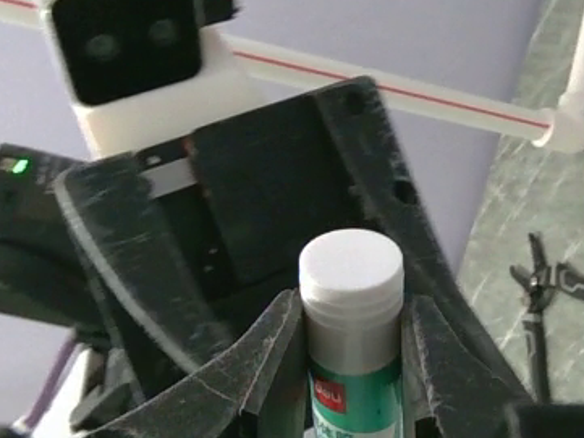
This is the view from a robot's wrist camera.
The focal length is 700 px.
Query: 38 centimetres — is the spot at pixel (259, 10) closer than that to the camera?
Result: No
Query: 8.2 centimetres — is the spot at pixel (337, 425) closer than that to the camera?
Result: No
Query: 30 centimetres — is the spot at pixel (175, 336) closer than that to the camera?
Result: Yes
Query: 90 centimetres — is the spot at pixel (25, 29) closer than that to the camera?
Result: Yes
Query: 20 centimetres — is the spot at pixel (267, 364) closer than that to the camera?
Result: Yes
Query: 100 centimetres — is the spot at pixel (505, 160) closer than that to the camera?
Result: Yes
